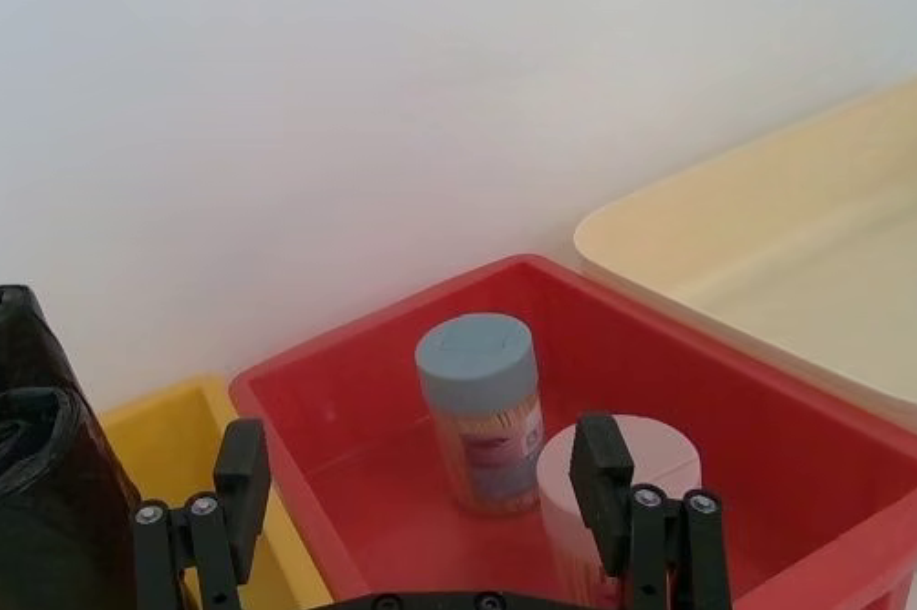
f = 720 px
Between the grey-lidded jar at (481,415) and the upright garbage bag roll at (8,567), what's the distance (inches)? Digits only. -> 7.4
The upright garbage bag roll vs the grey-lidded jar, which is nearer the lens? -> upright garbage bag roll
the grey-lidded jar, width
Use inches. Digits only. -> 1.8
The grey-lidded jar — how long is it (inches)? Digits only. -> 3.5
